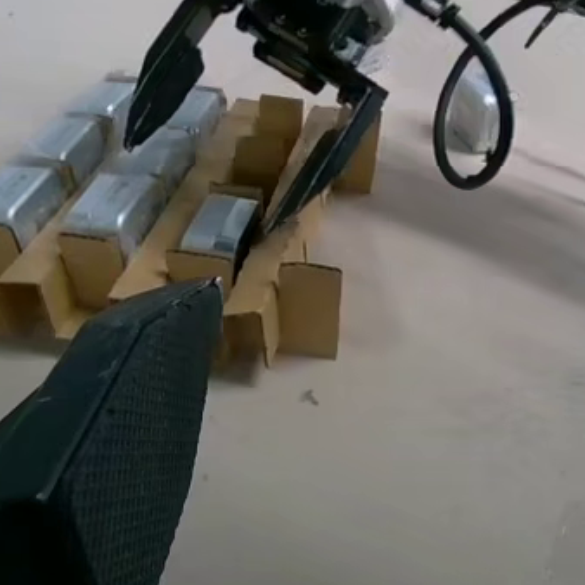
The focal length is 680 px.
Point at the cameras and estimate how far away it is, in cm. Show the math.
Pixel: (104, 189)
Opposite edges: (71, 281), (137, 174)
Span in the image = sqrt((137 - 71)^2 + (281 - 174)^2) = 126 px
Actual span ≈ 5.3 cm
Depth = focal length * actual span / span in the image = 680 * 5.3 / 126 = 28.6 cm
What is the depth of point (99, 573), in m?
0.062
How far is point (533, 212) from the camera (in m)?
0.395
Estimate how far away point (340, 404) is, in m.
0.268
